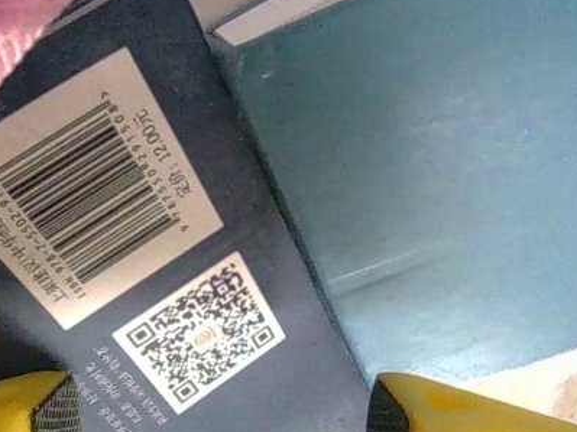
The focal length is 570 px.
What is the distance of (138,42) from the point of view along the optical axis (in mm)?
71

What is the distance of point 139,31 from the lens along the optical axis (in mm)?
71

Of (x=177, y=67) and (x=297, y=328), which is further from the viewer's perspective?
(x=297, y=328)

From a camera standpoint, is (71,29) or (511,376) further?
(511,376)

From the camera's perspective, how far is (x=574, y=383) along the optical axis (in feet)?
0.689

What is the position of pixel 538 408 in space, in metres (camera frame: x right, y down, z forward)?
(0.083, 0.064, 0.204)

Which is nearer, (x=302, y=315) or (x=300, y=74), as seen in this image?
(x=300, y=74)

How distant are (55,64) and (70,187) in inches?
0.68

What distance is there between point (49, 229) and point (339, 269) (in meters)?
0.048

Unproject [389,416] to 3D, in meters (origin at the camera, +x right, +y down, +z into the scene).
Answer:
(0.015, 0.029, 0.087)

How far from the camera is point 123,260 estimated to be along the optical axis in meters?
0.085

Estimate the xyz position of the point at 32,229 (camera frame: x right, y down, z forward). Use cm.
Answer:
(-3.6, 0.2, 7.6)

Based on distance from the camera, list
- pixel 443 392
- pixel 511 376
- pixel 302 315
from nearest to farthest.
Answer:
pixel 443 392
pixel 302 315
pixel 511 376

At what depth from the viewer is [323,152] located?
3.40 inches

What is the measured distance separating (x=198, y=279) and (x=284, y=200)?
0.019 metres

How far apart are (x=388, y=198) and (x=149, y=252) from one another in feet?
0.128

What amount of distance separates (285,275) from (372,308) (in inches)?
0.68

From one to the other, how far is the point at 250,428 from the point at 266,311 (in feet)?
0.092

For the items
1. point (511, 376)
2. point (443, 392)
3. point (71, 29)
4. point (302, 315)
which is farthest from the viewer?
point (511, 376)

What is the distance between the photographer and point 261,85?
7.9 cm

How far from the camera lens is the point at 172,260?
3.50 inches

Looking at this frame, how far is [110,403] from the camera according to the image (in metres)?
0.096

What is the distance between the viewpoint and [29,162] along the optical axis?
2.80 inches
